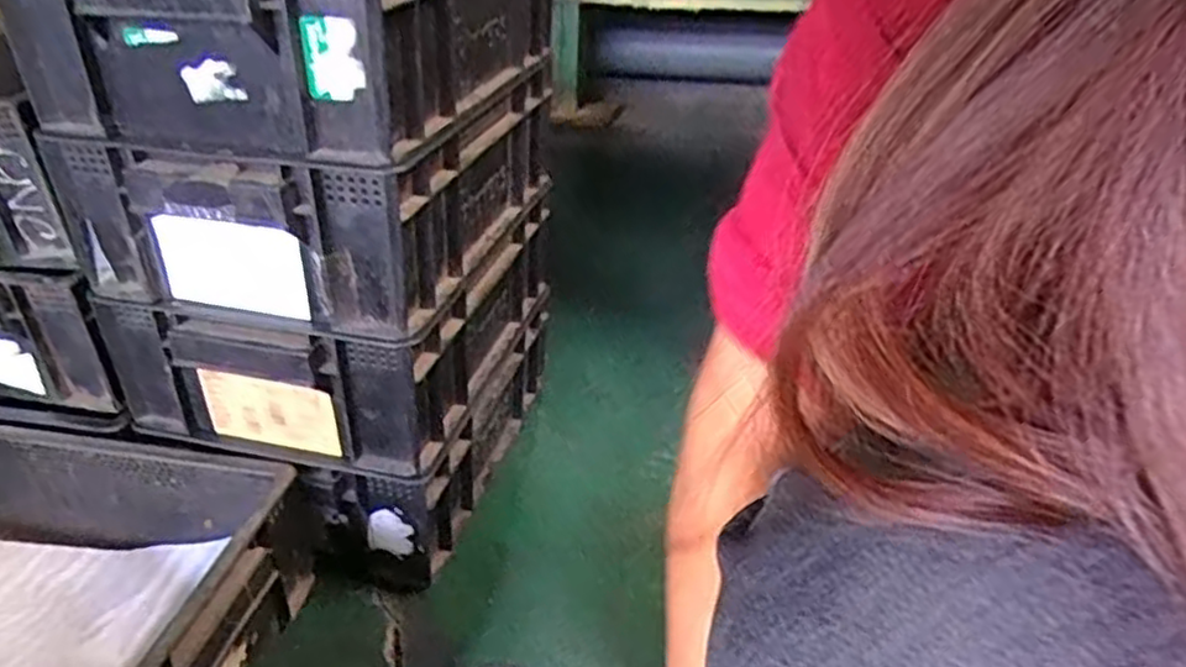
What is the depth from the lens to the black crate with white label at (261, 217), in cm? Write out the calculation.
Opposite edges: (80, 252), (549, 187)
True span parallel to the image plane ≈ 35.7 cm
Apparent span = √((549 - 80)² + (252 - 187)²) = 473 px
Focal length ≈ 830 px
Depth = focal length × true span / apparent span = 830 × 35.7 / 473 = 62.6 cm
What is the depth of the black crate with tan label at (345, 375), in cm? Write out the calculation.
Opposite edges: (130, 421), (548, 302)
True span parallel to the image plane ≈ 35.9 cm
Apparent span = √((548 - 130)² + (421 - 302)²) = 435 px
Depth = focal length × true span / apparent span = 830 × 35.9 / 435 = 68.5 cm
